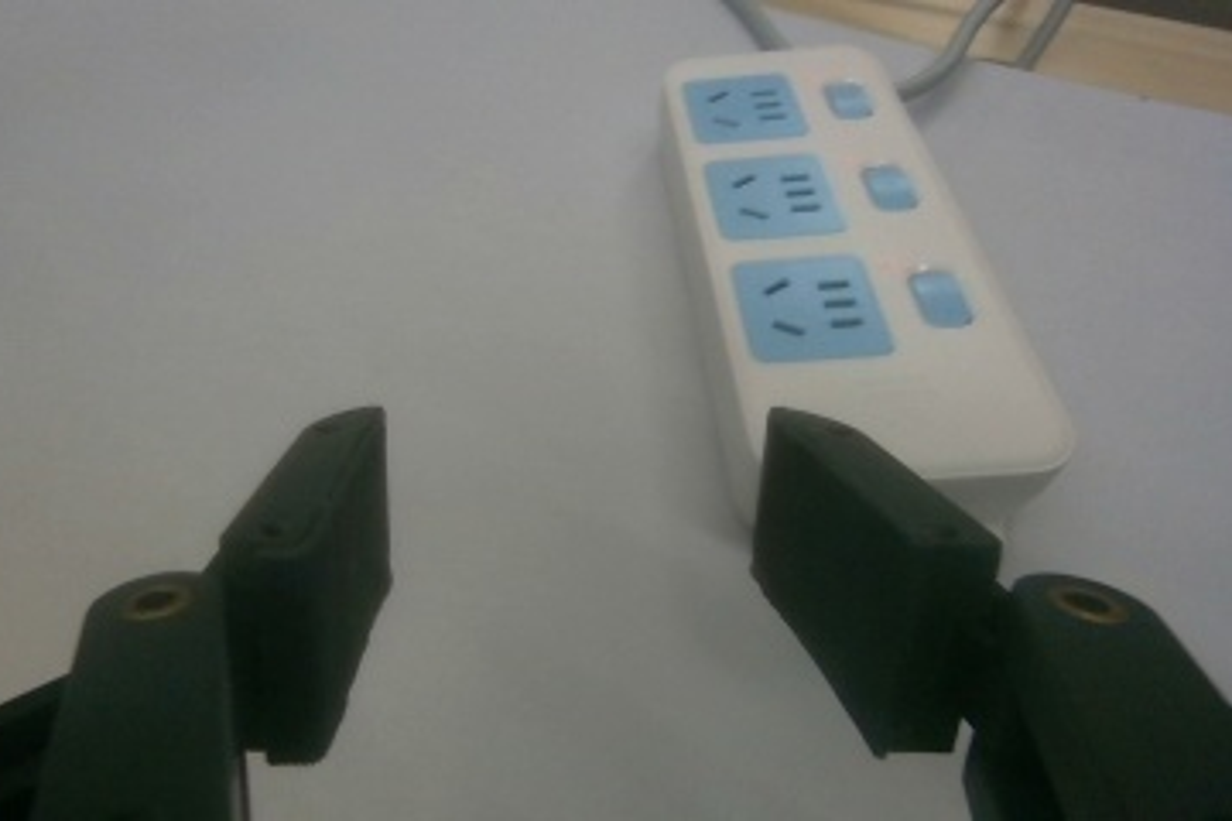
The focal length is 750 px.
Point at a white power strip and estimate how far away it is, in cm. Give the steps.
Location: (853, 316)
Endpoints: (704, 324), (988, 264)
Span in the image = sqrt((988 - 704)^2 + (324 - 264)^2) = 290 px
Actual span ≈ 7.4 cm
Distance from the camera = focal length * actual span / span in the image = 750 * 7.4 / 290 = 19.1 cm
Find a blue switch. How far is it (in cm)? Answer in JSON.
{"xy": [935, 285], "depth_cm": 18.7}
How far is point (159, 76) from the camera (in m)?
0.334
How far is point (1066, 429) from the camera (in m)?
0.162
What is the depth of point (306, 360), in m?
0.232
